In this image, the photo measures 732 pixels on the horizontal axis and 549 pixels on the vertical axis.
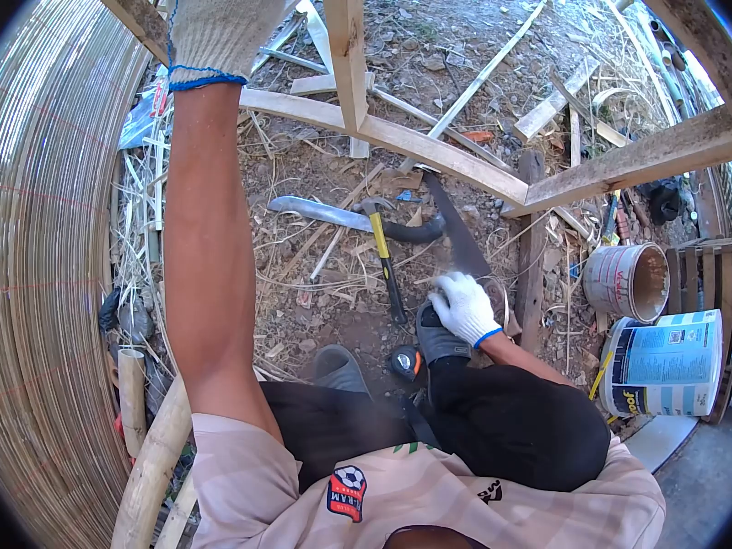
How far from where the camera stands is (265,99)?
19.28 inches

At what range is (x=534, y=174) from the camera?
1.684 feet

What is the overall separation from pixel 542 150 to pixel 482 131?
17.1 cm

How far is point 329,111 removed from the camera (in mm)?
499

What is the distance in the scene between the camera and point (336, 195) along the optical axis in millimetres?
603

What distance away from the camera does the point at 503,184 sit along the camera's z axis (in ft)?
1.60

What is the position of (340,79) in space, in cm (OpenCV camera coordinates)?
(-3.7, -26.9, 32.0)

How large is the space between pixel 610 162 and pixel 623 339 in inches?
22.38

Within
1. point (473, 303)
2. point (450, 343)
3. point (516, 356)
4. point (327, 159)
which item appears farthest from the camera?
point (327, 159)

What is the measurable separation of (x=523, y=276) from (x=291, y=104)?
62.1 centimetres

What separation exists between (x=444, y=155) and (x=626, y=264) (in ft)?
1.53

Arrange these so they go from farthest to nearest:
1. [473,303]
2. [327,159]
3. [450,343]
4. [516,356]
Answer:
[327,159] → [450,343] → [473,303] → [516,356]

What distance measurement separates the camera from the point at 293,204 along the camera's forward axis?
591 mm

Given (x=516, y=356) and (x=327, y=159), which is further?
(x=327, y=159)

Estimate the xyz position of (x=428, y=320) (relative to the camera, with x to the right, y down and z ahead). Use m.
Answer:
(0.127, 0.095, 0.564)

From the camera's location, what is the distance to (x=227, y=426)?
165 millimetres

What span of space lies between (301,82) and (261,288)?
0.52 m

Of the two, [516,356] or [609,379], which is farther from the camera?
[609,379]

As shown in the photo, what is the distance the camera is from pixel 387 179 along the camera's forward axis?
23.38 inches

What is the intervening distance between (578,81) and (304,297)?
1.04 meters

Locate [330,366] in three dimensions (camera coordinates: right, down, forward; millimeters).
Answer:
(-75, 194, 571)

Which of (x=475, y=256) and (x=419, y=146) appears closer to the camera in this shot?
(x=419, y=146)

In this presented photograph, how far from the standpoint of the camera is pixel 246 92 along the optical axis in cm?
48.6
